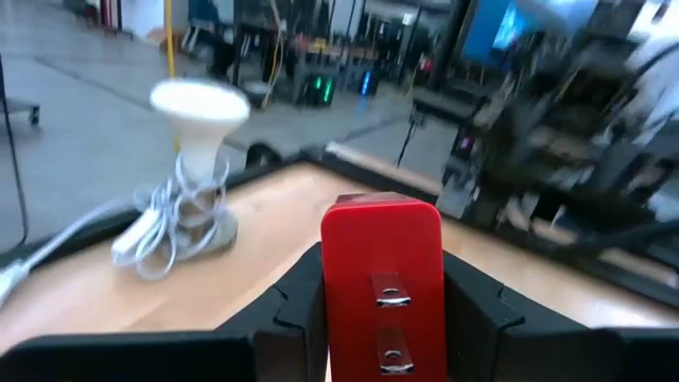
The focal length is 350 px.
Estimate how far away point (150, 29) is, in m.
5.22
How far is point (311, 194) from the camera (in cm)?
58.0
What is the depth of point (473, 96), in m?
1.01
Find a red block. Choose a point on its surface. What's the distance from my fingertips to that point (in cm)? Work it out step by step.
Where the fingertips would meet: pixel (374, 254), depth ≈ 11.0 cm
Red block: pixel (380, 227), depth ≈ 7.8 cm
Ahead = object depth − fingertip depth = 7.8 − 11.0 = -3.2 cm
Right of the fingertips ≈ -0.2 cm
Down from the fingertips ≈ -1.2 cm
Total distance = √(ahead² + right² + down²) = √((-3.2)² + (-0.2)² + (-1.2)²) = 3.4 cm
